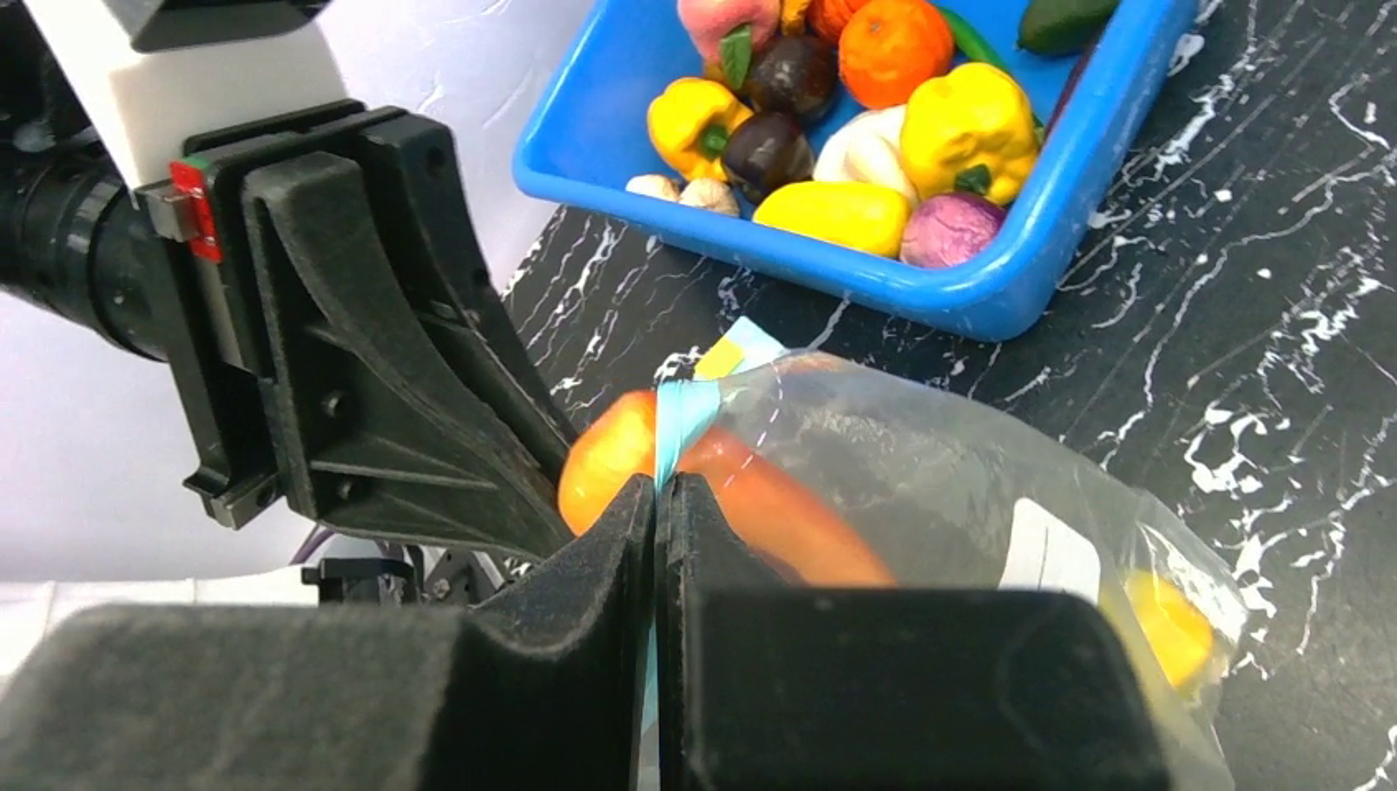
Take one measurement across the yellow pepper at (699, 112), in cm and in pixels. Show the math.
True span ≈ 6.7 cm
Opposite edges: (677, 170), (712, 81)
Span in pixels = sqrt((712 - 677)^2 + (170 - 81)^2) = 96 px
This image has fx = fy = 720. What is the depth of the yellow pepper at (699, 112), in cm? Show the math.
Distance = focal length * true span / span in pixels = 720 * 6.7 / 96 = 50.2 cm
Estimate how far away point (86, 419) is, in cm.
57.6
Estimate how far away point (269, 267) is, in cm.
14.8
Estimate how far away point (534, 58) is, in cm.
64.4
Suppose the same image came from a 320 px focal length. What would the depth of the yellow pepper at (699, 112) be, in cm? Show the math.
Distance = focal length * true span / span in pixels = 320 * 6.7 / 96 = 22.3 cm
